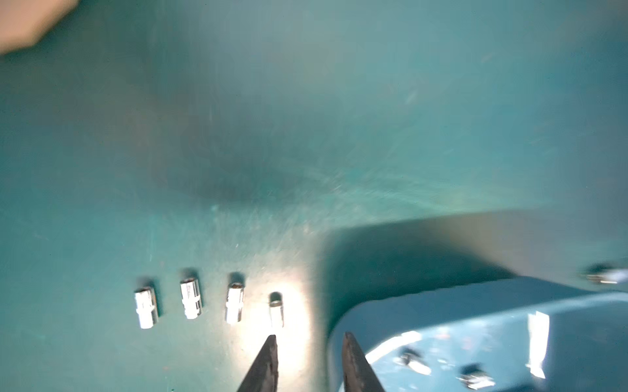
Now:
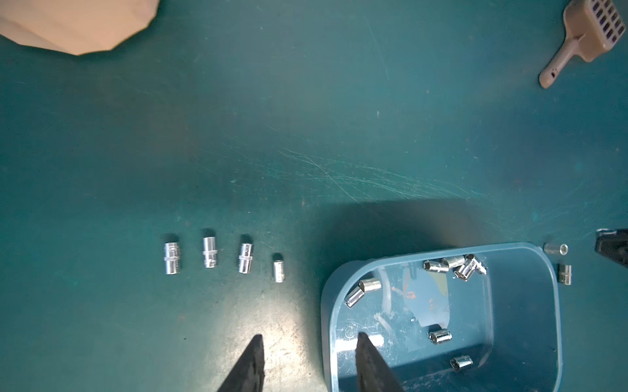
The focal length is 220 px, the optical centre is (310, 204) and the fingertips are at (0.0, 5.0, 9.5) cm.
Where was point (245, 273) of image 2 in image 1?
[235, 323]
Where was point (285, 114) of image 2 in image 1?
[279, 112]
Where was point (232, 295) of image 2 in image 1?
[221, 350]
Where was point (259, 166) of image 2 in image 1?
[248, 185]
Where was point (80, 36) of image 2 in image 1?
out of view
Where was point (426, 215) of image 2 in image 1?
[469, 235]
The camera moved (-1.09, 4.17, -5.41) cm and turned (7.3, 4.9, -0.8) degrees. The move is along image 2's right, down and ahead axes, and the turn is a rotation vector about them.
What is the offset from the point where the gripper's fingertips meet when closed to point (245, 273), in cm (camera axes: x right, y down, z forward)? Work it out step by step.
In image 1: (235, 323)
Lens distortion: small
Corrected for the turn = (235, 323) rotated by (-7.3, -4.9, 0.8) degrees = (204, 366)
Parallax in y = 366 - 273 = 93 px
Pixels from centre = 366 - 204 = 162 px
Depth = (focal length · move down - pixels from centre · move ahead) / parallax = (220 · 4.17 - 162 · (-5.41)) / 93 = (917.4 - (-876.42)) / 93 = 1793.82 / 93 = 19.3 cm
Right of the camera ≈ -5.7 cm
Down from the camera ≈ 5.6 cm
Offset = (right, down, depth) - fingertips = (-5.7, 5.6, 19.3) - (0.0, 5.0, 9.5) = (-5.7, 0.6, 9.8) cm
Is that point where the fingertips would close? no
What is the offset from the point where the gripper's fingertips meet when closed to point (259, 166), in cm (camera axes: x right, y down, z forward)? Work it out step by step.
In image 1: (248, 185)
Lens distortion: small
Corrected for the turn = (248, 185) rotated by (-7.3, -4.9, 0.8) degrees = (227, 212)
Parallax in y = 212 - 166 = 46 px
Pixels from centre = 212 - 204 = 8 px
Depth = (focal length · move down - pixels from centre · move ahead) / parallax = (220 · 4.17 - 8 · (-5.41)) / 46 = (917.4 - (-43.28)) / 46 = 960.68 / 46 = 20.9 cm
Right of the camera ≈ -4.9 cm
Down from the camera ≈ -3.4 cm
Offset = (right, down, depth) - fingertips = (-4.9, -3.4, 20.9) - (0.0, 5.0, 9.5) = (-4.9, -8.4, 11.4) cm
Is that point where the fingertips would close? no
